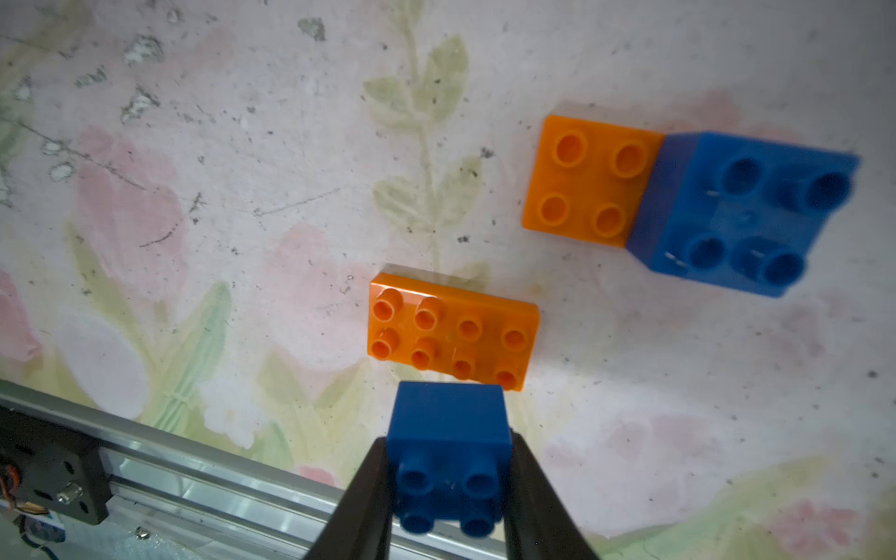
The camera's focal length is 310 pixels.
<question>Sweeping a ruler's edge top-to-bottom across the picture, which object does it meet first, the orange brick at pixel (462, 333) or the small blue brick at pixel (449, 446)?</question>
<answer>the orange brick</answer>
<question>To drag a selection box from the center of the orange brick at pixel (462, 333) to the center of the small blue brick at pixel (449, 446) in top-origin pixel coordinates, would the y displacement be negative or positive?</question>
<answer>positive</answer>
